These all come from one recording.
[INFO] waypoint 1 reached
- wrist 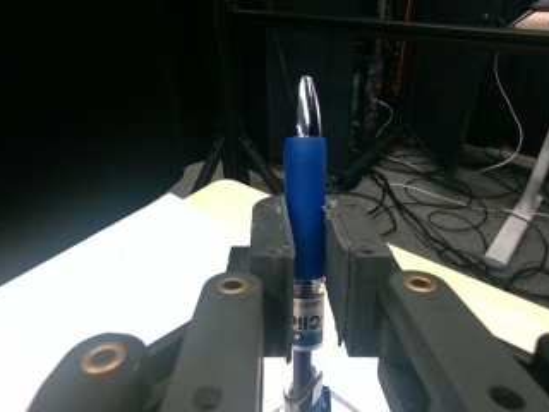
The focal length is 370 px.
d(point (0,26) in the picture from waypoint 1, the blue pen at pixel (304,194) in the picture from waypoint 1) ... 69 centimeters.
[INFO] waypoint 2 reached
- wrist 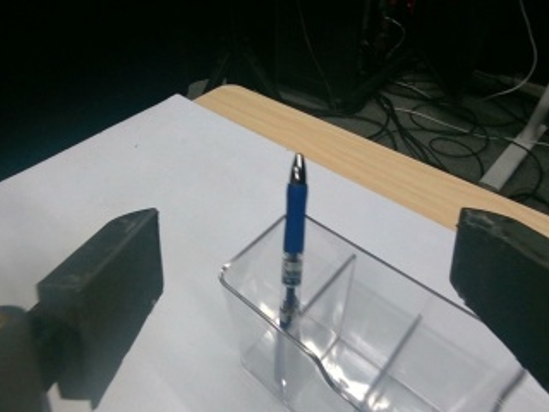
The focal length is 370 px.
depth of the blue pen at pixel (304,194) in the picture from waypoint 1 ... 10 centimeters.
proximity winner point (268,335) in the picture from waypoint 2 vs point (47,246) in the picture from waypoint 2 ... Point (268,335) in the picture from waypoint 2.
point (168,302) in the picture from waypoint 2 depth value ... 28 centimeters.
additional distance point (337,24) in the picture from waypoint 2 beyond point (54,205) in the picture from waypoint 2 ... 95 centimeters.
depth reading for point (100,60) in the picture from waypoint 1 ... 73 centimeters.
